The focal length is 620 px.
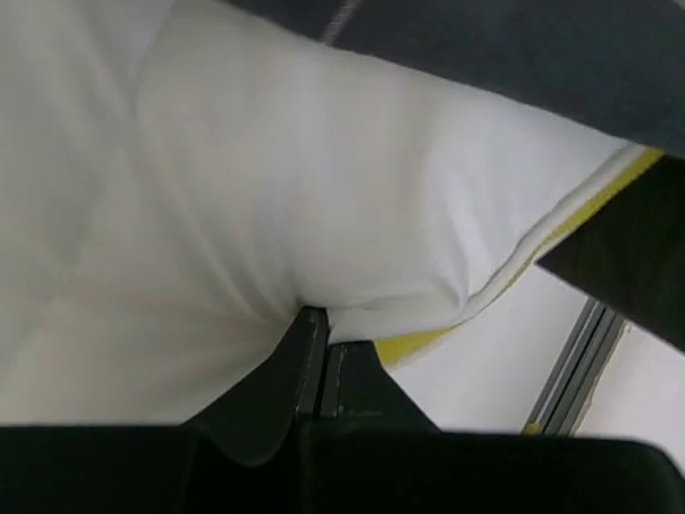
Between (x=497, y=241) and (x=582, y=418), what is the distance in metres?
0.37

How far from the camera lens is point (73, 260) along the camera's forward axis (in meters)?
0.26

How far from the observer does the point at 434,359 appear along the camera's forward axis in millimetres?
384

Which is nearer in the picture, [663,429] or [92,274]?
[92,274]

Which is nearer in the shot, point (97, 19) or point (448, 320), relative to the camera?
point (448, 320)

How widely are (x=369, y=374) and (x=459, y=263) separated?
44 millimetres

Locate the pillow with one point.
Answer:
[245,187]

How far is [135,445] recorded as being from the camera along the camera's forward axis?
0.110 ft

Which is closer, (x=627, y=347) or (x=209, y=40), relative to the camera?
(x=209, y=40)

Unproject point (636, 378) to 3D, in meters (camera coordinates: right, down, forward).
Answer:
(0.228, 0.094, 0.474)

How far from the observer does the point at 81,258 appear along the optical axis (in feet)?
0.85

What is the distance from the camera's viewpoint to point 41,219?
0.835ft

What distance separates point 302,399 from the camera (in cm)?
9.1

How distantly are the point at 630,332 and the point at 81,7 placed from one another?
419mm

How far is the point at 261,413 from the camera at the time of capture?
0.09 metres

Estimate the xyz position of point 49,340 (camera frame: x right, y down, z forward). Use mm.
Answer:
(-123, 35, 263)

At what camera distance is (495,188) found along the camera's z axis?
0.453ft

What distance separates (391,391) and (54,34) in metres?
0.20
